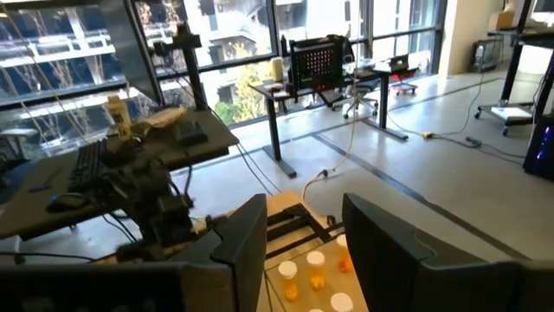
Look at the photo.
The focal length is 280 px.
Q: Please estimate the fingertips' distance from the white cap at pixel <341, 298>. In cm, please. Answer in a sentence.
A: That's about 29.8 cm.
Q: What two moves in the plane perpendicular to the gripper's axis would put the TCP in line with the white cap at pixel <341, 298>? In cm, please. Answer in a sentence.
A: Go 6.3 cm right and 23.6 cm down.
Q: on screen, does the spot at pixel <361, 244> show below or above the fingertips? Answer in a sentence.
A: The spot at pixel <361, 244> appears below the fingertips in the shot.
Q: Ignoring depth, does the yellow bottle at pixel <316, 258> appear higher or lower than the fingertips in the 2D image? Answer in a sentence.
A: In the 2D image, the yellow bottle at pixel <316, 258> appears lower than the fingertips.
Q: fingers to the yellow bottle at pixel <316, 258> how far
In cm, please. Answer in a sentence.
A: Distance is 33.8 cm.
